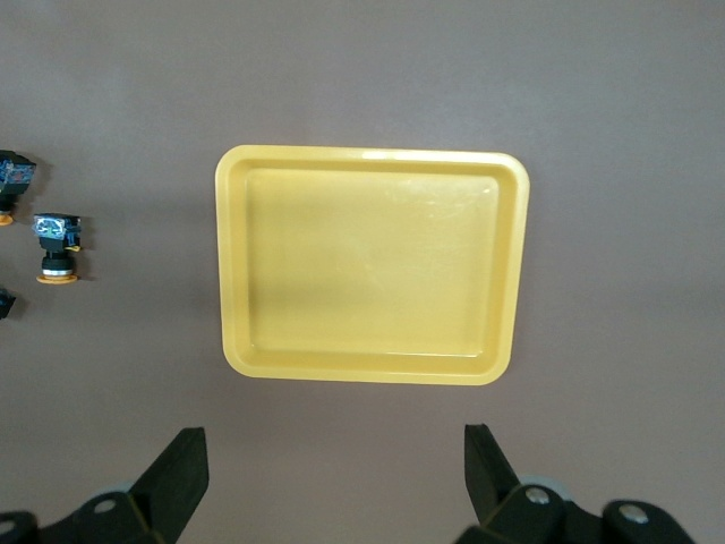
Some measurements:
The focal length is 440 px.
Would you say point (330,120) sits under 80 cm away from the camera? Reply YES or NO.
YES.
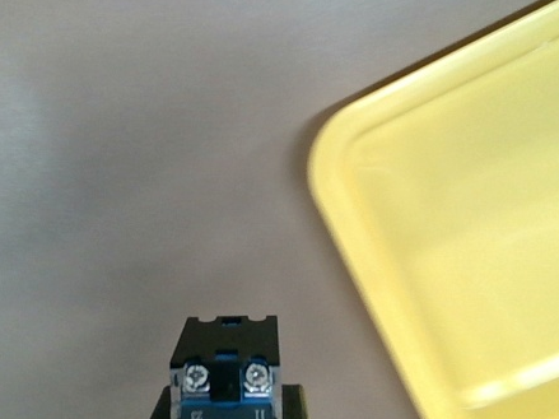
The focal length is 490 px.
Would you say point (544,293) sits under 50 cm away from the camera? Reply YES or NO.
YES.
